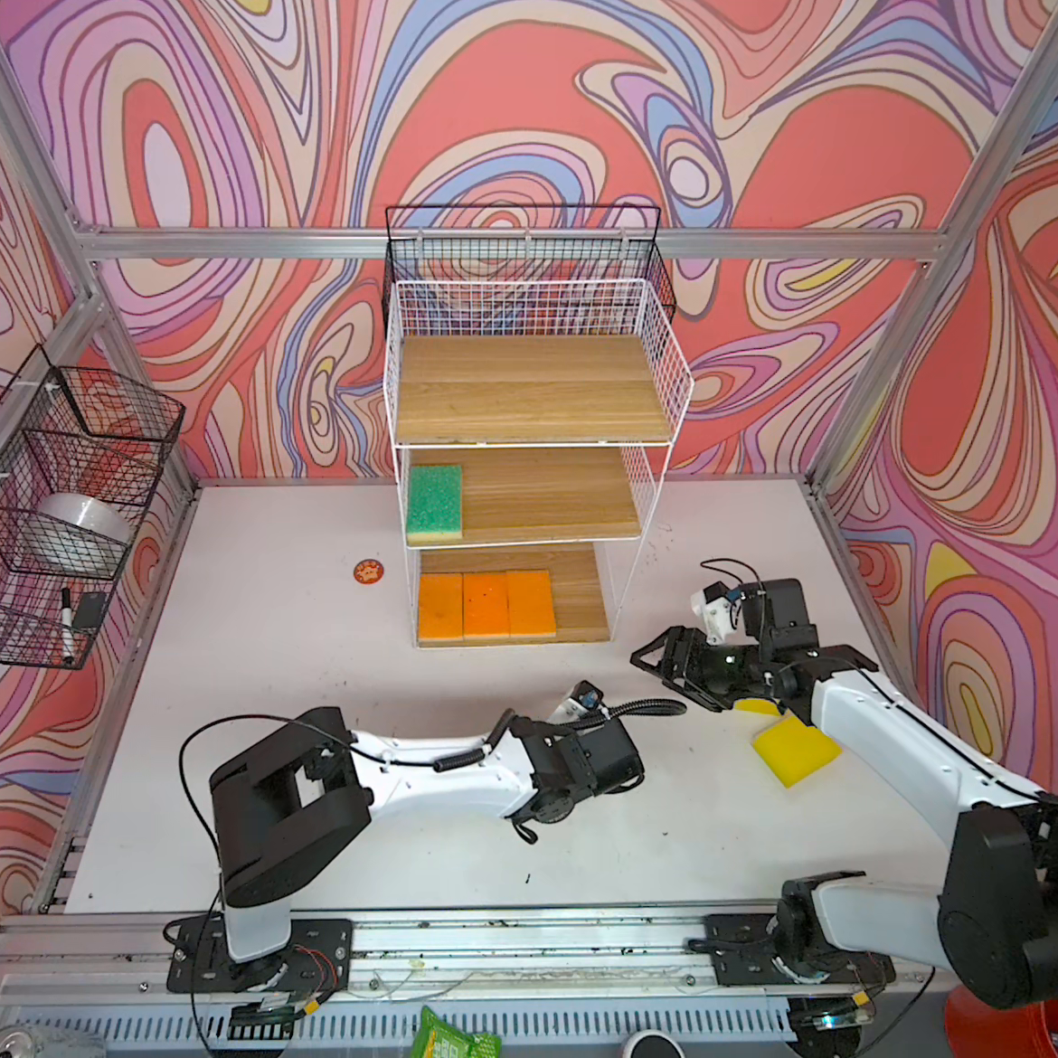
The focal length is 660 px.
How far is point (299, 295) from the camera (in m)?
1.00
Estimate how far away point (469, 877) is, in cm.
81.1
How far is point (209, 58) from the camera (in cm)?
78.0
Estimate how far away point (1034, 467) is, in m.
0.80
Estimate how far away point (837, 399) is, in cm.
116.8
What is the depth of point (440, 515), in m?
0.82
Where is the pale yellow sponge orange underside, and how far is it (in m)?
(531, 610), 1.024 m
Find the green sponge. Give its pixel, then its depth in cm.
(435, 495), 84.6 cm
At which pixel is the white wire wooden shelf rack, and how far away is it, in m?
(557, 405), 0.740 m
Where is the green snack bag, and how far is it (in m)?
(433, 1036), 0.685 m
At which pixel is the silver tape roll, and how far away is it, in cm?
(84, 524), 71.5 cm
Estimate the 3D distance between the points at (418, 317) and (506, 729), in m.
0.70
